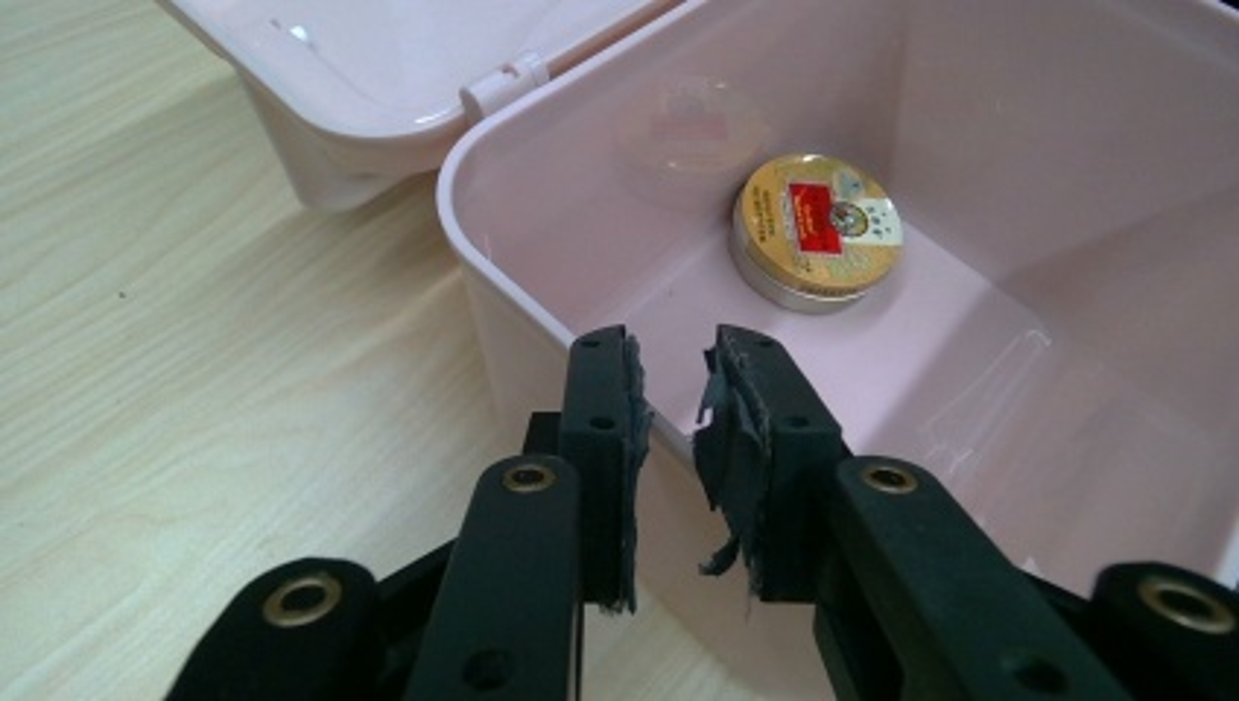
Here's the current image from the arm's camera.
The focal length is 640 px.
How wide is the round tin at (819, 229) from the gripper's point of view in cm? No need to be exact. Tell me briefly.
Around 7 cm, I'd say.

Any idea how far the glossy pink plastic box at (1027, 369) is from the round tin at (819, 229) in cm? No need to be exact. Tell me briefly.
Around 11 cm.

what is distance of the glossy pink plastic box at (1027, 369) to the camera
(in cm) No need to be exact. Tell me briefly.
Depth: 27 cm.

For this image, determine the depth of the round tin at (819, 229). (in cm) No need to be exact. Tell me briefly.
26 cm.

